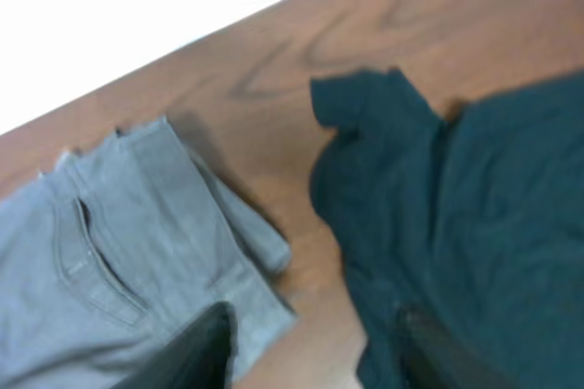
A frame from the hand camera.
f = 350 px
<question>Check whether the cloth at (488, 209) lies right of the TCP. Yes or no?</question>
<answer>yes</answer>
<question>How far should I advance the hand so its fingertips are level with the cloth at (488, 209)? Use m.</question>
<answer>0.239</answer>
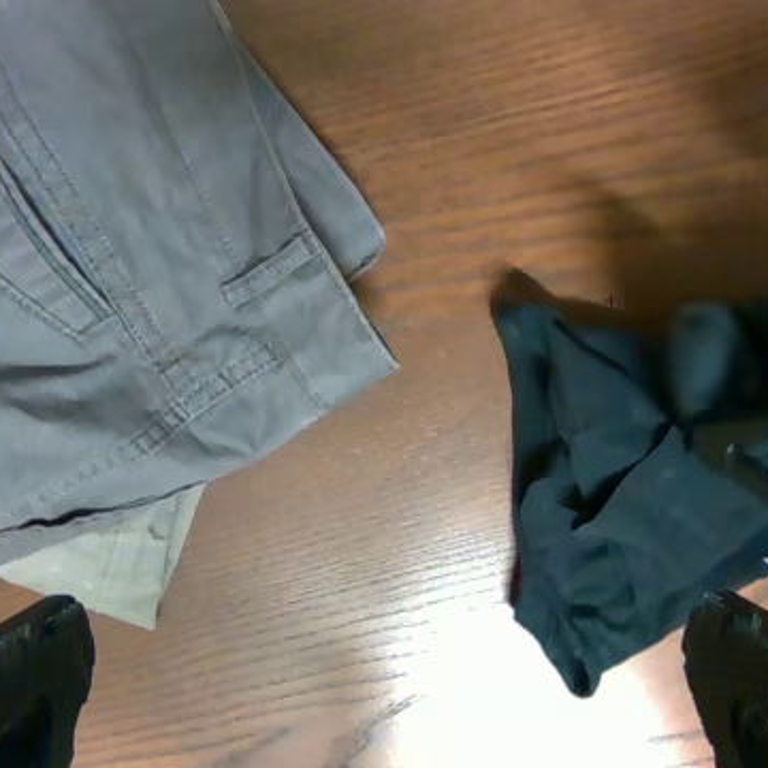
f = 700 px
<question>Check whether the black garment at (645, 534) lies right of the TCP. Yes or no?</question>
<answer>yes</answer>
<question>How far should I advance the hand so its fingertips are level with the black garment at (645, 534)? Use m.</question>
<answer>0.203</answer>
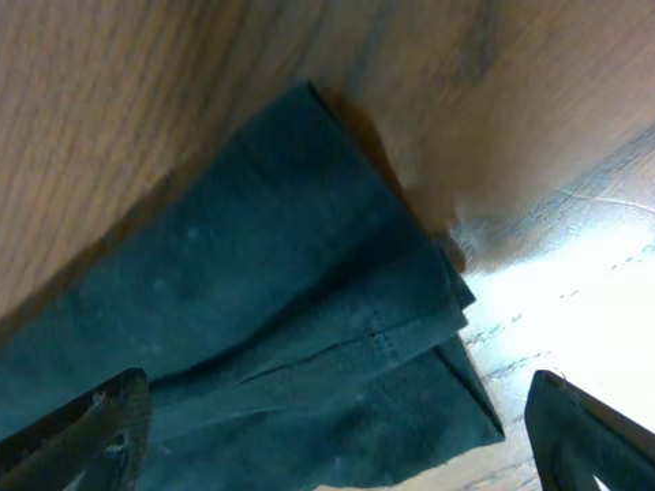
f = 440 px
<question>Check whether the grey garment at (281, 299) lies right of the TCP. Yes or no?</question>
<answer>no</answer>
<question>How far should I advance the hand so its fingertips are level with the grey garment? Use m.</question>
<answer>0.043</answer>
